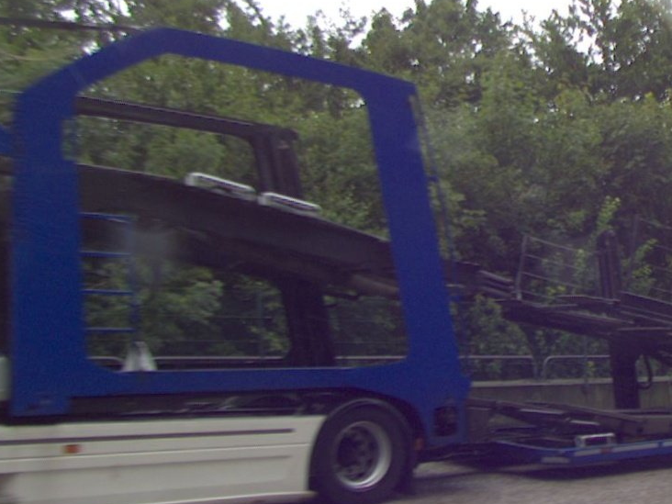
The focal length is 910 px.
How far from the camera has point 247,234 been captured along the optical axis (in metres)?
8.08

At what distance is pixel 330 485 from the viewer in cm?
818

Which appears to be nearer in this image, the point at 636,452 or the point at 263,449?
the point at 263,449

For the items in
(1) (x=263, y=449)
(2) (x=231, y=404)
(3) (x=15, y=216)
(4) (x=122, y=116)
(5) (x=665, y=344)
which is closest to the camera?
(3) (x=15, y=216)

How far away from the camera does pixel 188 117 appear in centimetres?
1042

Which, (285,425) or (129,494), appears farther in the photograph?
(285,425)

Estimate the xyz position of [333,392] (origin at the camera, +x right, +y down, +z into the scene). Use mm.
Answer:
(-5, 1239, 8441)

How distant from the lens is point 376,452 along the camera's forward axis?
342 inches

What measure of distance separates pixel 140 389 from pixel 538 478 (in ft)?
14.5

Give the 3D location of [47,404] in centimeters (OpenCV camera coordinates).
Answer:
(-204, 108, 713)

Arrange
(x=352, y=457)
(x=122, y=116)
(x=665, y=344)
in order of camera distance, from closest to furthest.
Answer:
(x=352, y=457)
(x=122, y=116)
(x=665, y=344)

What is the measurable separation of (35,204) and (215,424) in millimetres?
2092

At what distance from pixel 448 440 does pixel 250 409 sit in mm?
1882

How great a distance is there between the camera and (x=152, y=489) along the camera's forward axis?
7.41 meters

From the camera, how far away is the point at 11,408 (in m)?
7.08

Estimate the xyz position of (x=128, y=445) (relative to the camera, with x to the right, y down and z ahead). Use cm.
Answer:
(-154, 144, 737)

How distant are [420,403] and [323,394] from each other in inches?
50.3

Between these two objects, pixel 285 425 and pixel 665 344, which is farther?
pixel 665 344

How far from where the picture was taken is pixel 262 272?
1058cm

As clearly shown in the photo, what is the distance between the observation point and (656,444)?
33.0 feet

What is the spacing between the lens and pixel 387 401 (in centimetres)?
945

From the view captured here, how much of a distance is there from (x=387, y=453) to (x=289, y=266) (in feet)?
9.31

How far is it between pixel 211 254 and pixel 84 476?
11.6ft
